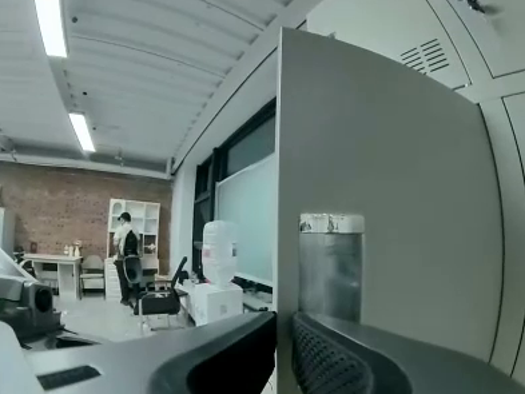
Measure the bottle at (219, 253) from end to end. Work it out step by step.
True size ~ 47.5 cm
Opposite edges: (219, 221), (219, 286)
Size in pixels = 286 - 221 = 65 px
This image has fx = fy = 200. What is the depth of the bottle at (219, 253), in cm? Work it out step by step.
Distance = focal length * true size / size in pixels = 200 * 47.5 / 65 = 146.2 cm
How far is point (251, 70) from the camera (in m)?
1.592
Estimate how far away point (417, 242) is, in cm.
12.5
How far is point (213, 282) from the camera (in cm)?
138.0
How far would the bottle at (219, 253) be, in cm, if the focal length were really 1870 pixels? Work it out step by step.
Distance = focal length * true size / size in pixels = 1870 * 47.5 / 65 = 1366.5 cm
